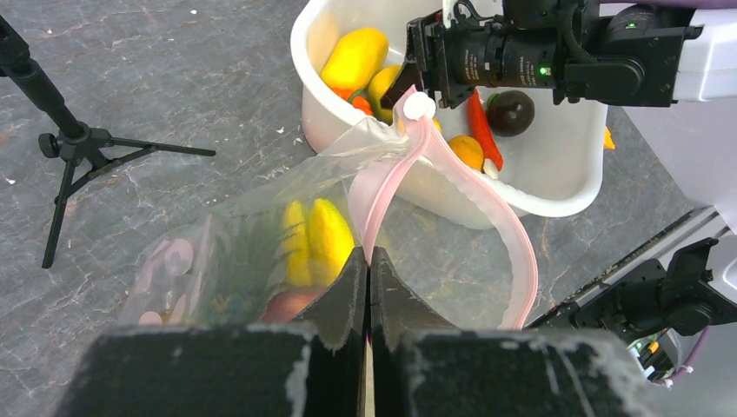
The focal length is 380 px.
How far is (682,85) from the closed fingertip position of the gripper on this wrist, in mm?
273

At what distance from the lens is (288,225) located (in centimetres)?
30.5

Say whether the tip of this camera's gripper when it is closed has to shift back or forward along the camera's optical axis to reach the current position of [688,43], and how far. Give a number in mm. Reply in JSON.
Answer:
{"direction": "forward", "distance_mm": 102}

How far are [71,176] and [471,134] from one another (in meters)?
0.471

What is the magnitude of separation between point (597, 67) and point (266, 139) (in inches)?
13.61

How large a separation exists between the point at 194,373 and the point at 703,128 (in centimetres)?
82.5

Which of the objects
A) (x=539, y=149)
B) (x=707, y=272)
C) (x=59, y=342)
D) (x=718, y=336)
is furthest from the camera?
(x=718, y=336)

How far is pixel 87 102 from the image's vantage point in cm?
40.7

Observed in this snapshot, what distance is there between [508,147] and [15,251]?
587mm

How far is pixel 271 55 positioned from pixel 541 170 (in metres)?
0.383

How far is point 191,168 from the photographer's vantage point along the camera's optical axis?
16.32 inches

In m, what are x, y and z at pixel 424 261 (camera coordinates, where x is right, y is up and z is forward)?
(0.061, -0.062, 0.457)

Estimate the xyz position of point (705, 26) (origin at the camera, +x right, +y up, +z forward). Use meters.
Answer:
(0.221, 0.123, 0.249)

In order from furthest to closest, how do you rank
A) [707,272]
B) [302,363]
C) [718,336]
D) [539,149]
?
[718,336]
[539,149]
[707,272]
[302,363]

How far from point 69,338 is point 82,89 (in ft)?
0.868

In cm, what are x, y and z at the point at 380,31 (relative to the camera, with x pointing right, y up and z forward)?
(0.8, 24.0, 50.5)

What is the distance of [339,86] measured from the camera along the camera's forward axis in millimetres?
463

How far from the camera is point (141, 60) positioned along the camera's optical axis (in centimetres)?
44.3

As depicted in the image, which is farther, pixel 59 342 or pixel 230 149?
pixel 230 149

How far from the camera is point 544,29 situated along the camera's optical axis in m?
0.308

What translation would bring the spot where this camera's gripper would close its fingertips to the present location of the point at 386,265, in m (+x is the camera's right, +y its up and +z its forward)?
(0.006, 0.001, -0.028)

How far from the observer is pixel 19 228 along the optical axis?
1.144 ft

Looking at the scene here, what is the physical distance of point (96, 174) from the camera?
0.371m

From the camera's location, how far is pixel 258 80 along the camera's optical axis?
478 millimetres

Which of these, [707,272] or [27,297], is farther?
[707,272]

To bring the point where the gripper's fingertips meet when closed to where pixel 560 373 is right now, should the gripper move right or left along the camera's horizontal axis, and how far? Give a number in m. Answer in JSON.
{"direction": "right", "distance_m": 0.017}

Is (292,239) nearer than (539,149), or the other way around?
(292,239)
